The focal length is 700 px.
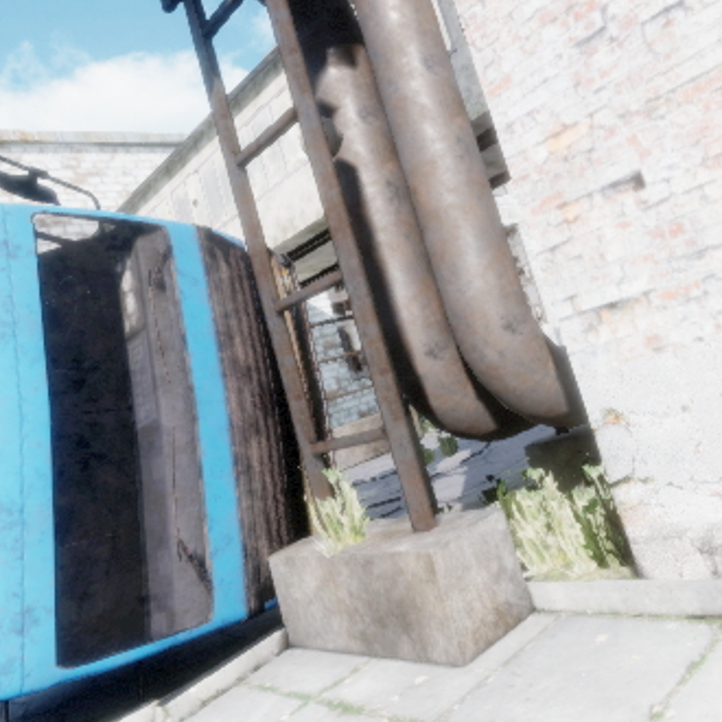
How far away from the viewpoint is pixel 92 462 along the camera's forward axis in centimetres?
628

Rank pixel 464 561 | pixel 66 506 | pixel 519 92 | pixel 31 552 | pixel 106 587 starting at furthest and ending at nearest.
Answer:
pixel 66 506
pixel 106 587
pixel 31 552
pixel 464 561
pixel 519 92

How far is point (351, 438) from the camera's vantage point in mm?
4642

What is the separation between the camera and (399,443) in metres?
4.26

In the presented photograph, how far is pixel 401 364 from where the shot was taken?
548 centimetres

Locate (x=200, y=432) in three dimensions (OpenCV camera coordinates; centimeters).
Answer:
(-105, 43, 528)

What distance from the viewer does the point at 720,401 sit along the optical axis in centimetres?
312

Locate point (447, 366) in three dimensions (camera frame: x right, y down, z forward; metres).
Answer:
(0.69, 0.02, 5.44)

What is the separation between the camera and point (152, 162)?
77.4 feet

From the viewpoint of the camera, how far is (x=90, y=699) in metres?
5.80

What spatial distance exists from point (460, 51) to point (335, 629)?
24.1 ft

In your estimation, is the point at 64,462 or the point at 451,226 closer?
the point at 451,226

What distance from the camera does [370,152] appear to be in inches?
214

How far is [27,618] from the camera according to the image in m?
4.41

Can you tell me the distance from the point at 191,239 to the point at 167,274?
382 mm

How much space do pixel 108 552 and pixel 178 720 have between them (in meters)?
1.48

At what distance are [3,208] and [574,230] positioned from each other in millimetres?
3627

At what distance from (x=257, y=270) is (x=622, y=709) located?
11.5 feet

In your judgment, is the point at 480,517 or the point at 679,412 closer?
the point at 679,412

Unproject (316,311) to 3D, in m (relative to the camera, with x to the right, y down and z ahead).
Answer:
(-1.44, -1.93, 25.97)

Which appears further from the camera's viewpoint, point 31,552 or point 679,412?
point 31,552

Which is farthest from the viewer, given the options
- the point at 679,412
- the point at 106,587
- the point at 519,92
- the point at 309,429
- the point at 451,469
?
the point at 451,469

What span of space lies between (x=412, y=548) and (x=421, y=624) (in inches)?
15.6
